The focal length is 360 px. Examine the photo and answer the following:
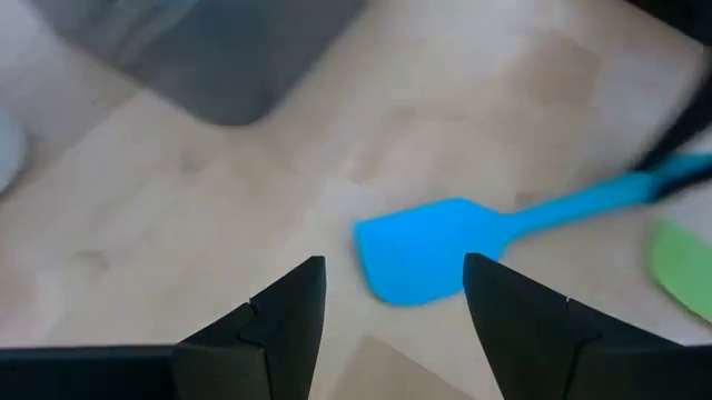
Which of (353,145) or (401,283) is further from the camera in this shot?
(353,145)

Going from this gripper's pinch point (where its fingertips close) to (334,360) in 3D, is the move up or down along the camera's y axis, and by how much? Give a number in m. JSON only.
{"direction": "down", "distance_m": 0.037}

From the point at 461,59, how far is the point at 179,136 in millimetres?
148

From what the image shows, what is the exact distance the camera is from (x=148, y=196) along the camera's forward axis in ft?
0.46

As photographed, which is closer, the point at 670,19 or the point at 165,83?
the point at 165,83

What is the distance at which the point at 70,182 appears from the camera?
0.451 ft

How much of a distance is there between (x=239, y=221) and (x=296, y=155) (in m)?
0.04

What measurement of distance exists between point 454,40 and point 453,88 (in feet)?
0.11

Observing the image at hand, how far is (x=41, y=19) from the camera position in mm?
161

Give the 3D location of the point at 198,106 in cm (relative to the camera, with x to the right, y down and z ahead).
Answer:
(-6.9, -4.2, 15.4)

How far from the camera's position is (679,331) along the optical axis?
0.16 metres

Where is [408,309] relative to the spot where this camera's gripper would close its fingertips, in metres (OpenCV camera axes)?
(0.009, 0.022, 0.031)

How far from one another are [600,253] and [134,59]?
0.22 metres

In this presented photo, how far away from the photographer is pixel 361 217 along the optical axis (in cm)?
15.2

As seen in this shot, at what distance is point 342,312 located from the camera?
0.446 feet

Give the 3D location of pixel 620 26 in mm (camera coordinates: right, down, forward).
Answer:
(170, -116, 232)

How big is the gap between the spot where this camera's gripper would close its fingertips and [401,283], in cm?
3.6

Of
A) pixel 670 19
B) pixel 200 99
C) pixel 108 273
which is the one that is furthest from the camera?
pixel 670 19

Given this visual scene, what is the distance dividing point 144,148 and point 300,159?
6.4 cm

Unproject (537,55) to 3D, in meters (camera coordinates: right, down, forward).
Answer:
(0.104, -0.087, 0.208)

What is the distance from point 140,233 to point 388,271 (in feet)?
0.32

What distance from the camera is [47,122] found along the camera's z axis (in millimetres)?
145

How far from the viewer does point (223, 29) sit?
0.475 ft

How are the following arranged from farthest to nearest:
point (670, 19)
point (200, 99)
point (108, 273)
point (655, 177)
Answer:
point (670, 19) > point (655, 177) > point (200, 99) > point (108, 273)

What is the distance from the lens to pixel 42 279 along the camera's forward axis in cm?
12.3

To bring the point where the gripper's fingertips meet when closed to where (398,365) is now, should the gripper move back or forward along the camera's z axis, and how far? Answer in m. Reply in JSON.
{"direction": "forward", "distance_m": 0.022}

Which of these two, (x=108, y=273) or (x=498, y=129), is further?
(x=498, y=129)
